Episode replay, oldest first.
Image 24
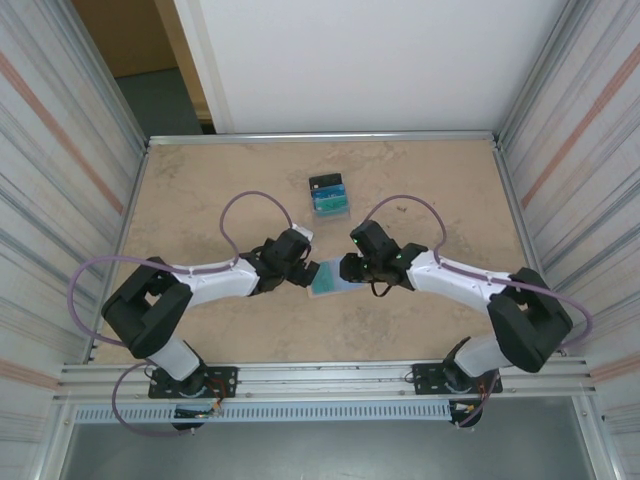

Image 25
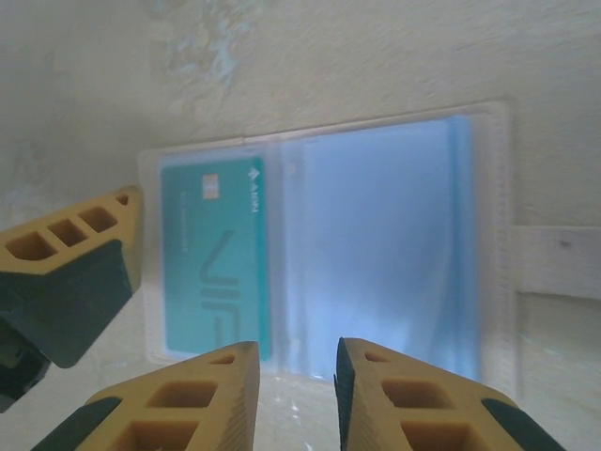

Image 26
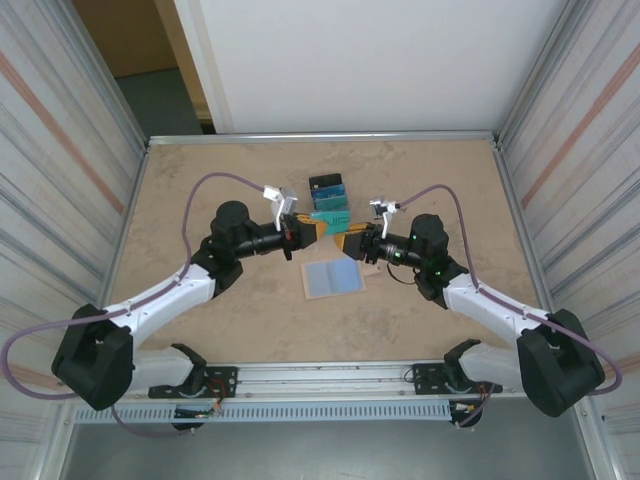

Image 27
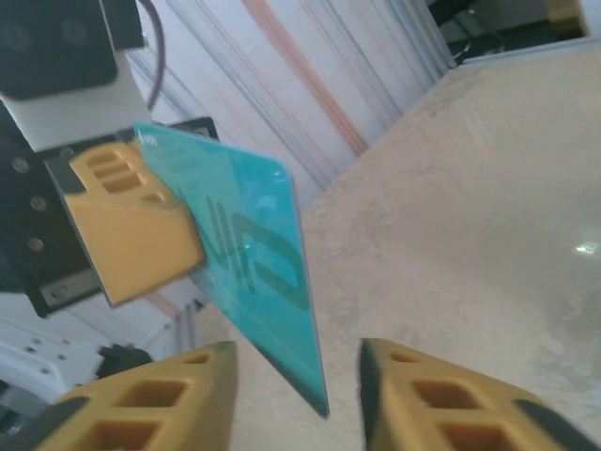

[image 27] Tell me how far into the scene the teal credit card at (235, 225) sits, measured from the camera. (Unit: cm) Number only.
8
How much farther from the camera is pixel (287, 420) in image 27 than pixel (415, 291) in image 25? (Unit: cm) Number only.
25
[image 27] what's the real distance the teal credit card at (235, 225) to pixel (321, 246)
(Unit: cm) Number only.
52
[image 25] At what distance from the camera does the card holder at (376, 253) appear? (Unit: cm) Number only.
14
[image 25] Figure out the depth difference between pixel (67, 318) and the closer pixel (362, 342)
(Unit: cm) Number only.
3
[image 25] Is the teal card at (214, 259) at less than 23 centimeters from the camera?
Yes.
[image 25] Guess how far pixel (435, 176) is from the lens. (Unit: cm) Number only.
13
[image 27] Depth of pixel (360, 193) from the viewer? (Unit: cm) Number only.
63
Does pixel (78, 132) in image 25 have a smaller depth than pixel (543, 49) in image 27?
Yes.
